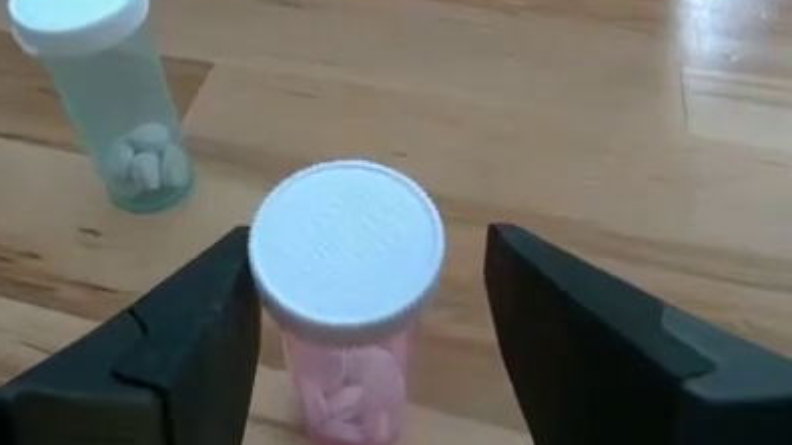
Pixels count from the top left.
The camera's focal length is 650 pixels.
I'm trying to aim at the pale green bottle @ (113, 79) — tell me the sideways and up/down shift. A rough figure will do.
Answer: Left: 5 cm, up: 2 cm.
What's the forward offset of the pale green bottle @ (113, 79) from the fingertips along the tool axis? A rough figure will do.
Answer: 3 cm.
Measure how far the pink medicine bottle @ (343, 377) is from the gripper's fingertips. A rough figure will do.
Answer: 2 cm.
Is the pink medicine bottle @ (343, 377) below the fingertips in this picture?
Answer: Yes.
